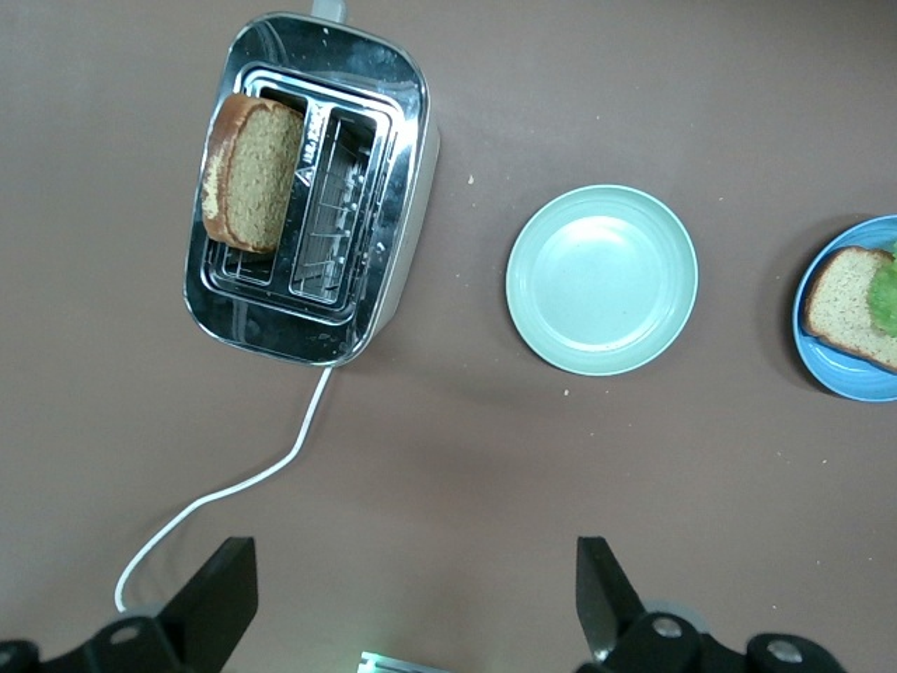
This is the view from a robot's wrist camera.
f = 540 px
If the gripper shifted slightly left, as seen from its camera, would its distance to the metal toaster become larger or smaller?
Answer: smaller
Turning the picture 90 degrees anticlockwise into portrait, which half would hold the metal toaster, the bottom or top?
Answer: bottom
